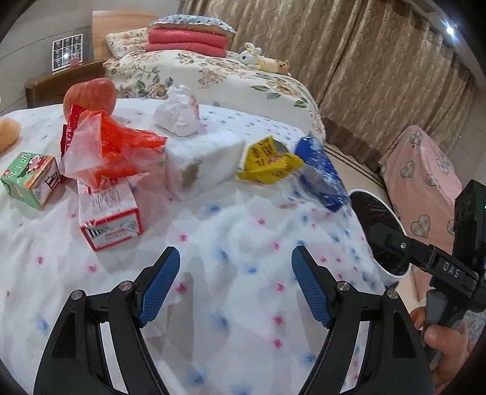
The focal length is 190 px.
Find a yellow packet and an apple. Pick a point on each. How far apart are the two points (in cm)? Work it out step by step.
Yellow packet: at (269, 161), depth ≈ 18.3 cm
Apple: at (90, 94), depth ≈ 17.0 cm
Difference in the image plane ≈ 25.8 cm
Depth difference = 18.3 - 17.0 = 1.3 cm
Distance = √(difference in the image plane² + depth difference²) = √(25.8² + 1.3²) = 25.8 cm
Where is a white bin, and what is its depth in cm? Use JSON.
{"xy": [368, 208], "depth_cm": 34.3}
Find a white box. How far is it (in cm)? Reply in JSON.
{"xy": [203, 164], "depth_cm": 15.5}
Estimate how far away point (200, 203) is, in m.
0.172
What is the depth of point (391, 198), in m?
1.327
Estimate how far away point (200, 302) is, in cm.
11.3
